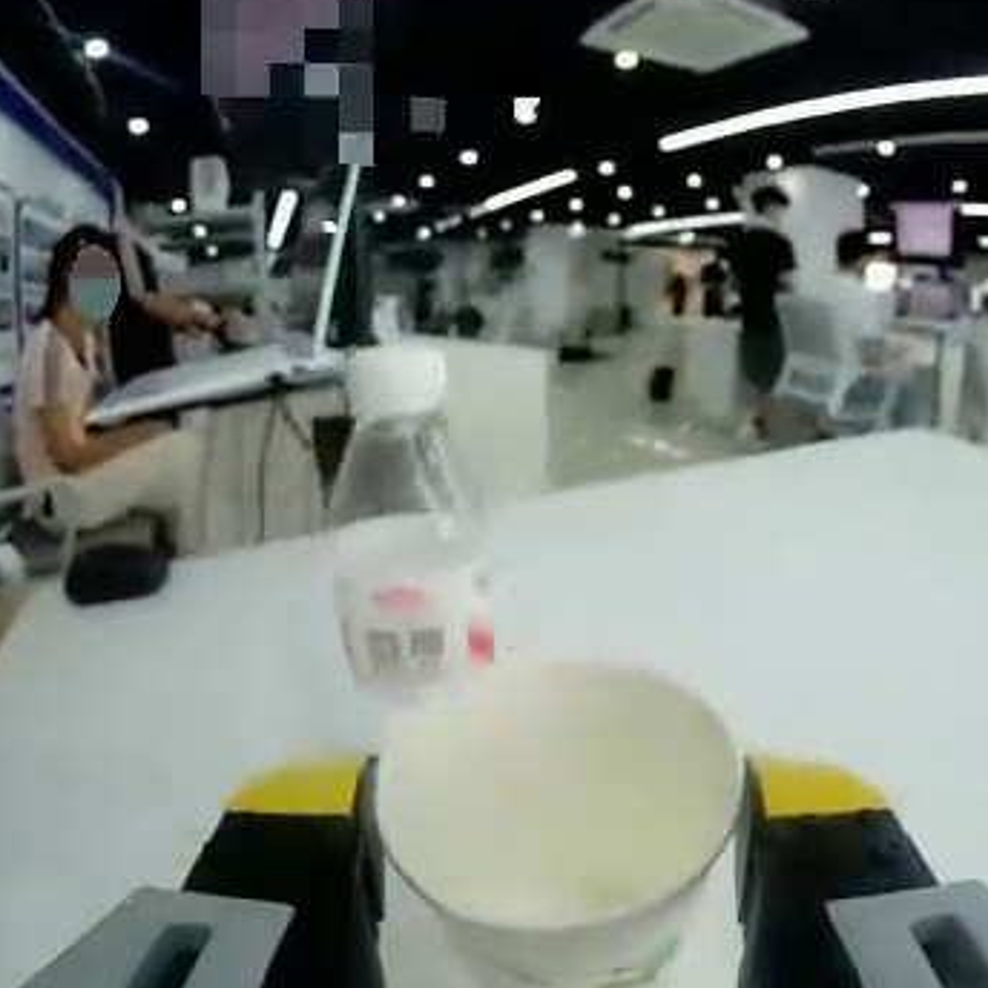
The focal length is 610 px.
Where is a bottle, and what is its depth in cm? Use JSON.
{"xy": [415, 616], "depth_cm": 18.5}
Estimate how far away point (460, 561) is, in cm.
18.8
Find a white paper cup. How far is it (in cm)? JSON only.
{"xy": [555, 797], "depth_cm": 9.8}
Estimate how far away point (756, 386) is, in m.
3.409
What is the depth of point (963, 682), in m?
0.273
